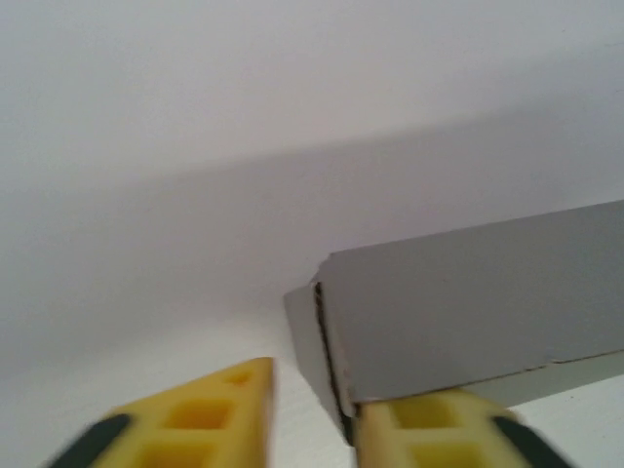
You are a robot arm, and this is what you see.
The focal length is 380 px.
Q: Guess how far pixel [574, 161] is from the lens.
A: 23 cm.
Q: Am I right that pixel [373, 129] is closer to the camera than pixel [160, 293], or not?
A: No.
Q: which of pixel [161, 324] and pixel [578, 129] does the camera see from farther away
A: Pixel [578, 129].
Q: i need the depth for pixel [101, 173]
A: 19 cm.
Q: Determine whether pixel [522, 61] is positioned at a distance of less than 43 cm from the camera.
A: Yes.
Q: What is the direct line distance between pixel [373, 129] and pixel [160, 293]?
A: 15 cm.
